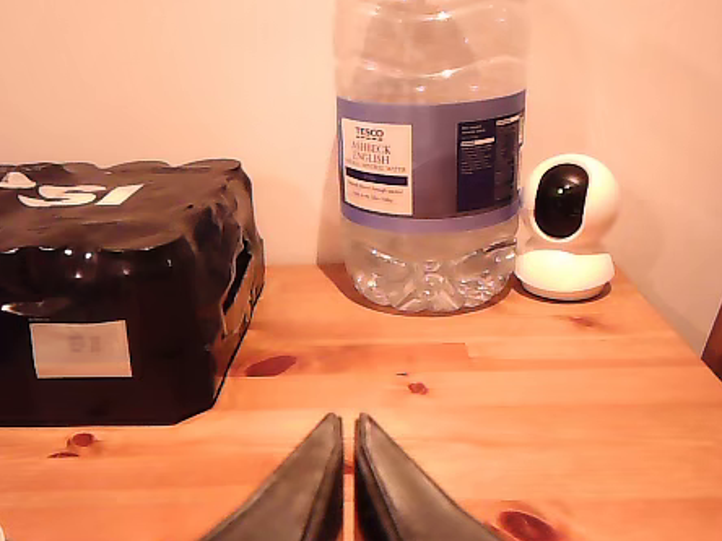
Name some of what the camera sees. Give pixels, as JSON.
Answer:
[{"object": "large Tesco water bottle", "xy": [431, 116]}]

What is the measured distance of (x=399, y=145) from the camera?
55.4 cm

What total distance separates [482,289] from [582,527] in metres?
0.267

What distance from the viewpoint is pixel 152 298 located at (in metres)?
0.439

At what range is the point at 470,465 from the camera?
415mm

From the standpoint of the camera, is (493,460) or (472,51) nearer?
(493,460)

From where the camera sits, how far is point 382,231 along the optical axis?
586 millimetres

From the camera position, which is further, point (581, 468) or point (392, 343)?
point (392, 343)

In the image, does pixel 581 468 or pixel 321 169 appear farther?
pixel 321 169

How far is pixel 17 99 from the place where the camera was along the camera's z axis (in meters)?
0.678

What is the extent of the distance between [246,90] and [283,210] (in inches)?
4.64

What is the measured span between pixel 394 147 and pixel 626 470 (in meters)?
0.278

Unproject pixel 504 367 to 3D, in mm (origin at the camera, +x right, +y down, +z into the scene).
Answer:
(101, 69, 522)

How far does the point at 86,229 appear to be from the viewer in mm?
463

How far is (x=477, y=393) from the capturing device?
48.9 cm

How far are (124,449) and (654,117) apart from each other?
0.523 metres

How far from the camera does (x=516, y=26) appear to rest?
1.848 feet

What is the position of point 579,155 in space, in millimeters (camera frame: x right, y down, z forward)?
(198, -105, 679)
